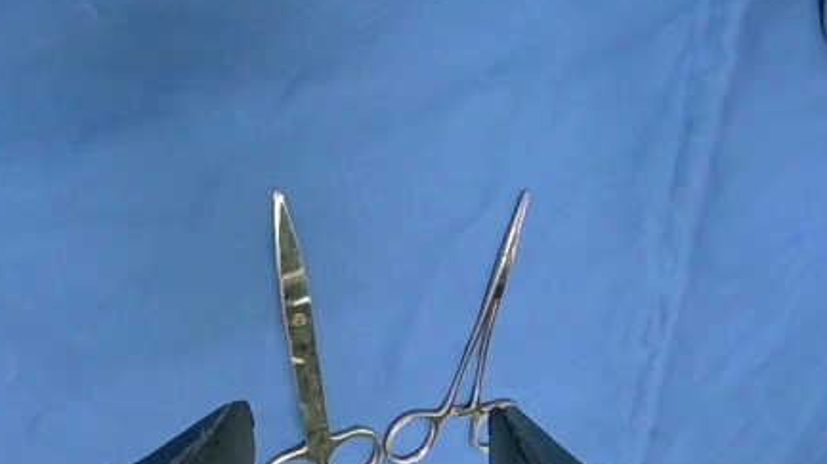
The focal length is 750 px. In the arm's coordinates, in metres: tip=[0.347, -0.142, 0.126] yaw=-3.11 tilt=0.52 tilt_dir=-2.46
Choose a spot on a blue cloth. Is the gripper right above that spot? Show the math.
Blue cloth: at (65, 75)
Spot straight below the gripper: (243, 213)
Error right in the picture ≈ -0.042 m
Error up in the picture ≈ 0.047 m
Picture right, in the arm's axes = (cos(yaw), sin(yaw)) = (cos(-3.11), sin(-3.11)) = (-1.000, -0.032)
Picture up, in the arm's axes = (-sin(yaw), cos(yaw)) = (0.032, -1.000)
Move = error right · picture right + error up · picture up = -0.042 · (-1.000, -0.032) + 0.047 · (0.032, -1.000) = (0.044, -0.046) m
Target = tip + move = (0.347, -0.142) + (0.044, -0.046) = (0.391, -0.188) m
Distance to move = √(0.044² + (-0.046)²) = 0.064 m
Lined up (within 0.02 m)? 0.064 ≥ 0.02, so no
